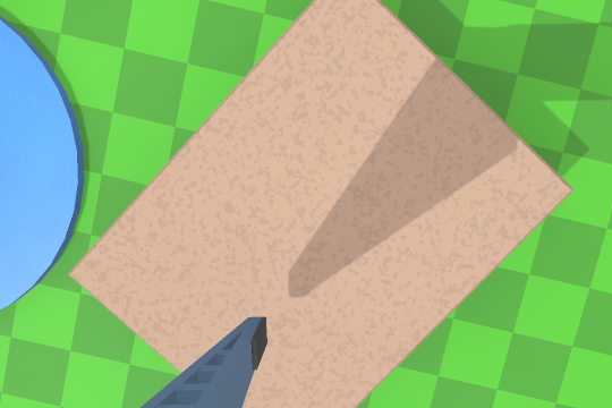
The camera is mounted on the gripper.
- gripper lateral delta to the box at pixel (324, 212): Left 3.5 centimeters
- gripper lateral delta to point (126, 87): Left 9.5 centimeters
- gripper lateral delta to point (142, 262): Left 8.4 centimeters
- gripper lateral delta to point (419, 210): Left 1.0 centimeters
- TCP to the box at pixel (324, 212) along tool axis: 1.7 centimeters
